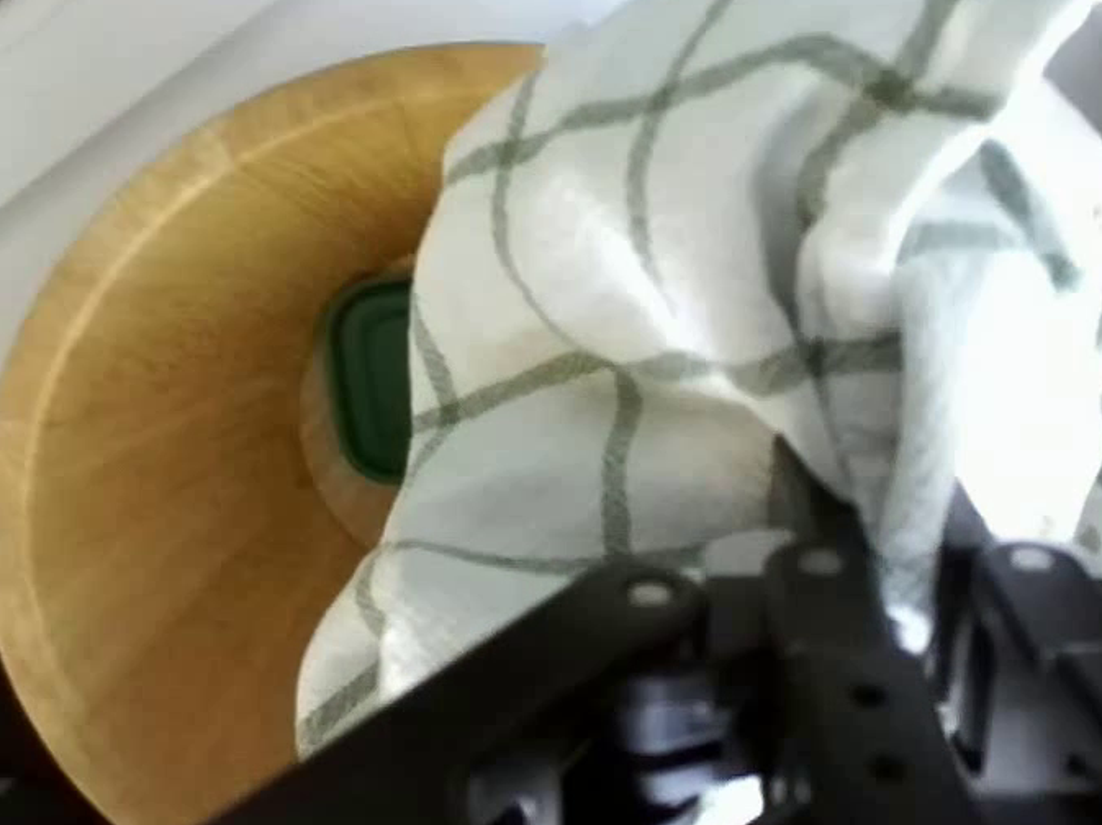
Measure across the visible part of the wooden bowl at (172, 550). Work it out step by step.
Real span: about 23.3 cm
Edge pixels: (78, 786), (317, 72)
Span in the image = sqrt((317 - 78)^2 + (786 - 72)^2) = 753 px
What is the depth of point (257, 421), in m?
0.48
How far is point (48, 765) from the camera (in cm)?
67.2
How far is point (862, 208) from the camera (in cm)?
13.7
